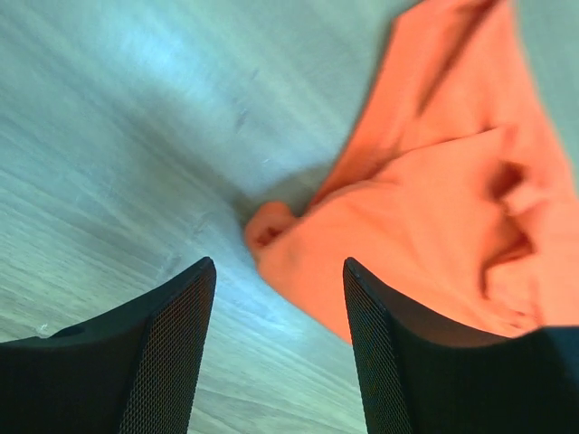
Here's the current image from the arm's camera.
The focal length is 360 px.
- Horizontal alignment with the orange cloth at 447,193 requires moving which way, left or right?
- right
- Distance the end effector must still advance to come level with the orange cloth at 447,193? (Unit: centimetres)
- 8.4 centimeters
